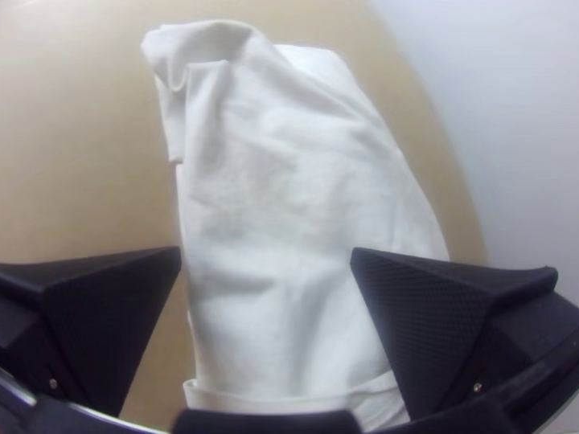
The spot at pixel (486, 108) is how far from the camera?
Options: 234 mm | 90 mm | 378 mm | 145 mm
378 mm

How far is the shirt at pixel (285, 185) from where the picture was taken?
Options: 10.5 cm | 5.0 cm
10.5 cm

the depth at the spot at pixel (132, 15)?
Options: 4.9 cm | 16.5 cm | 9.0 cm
16.5 cm

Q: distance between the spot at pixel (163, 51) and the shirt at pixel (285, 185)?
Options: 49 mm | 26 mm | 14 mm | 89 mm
89 mm

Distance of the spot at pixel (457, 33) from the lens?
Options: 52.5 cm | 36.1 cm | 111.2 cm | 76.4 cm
36.1 cm

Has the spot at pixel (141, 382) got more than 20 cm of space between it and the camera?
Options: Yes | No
No

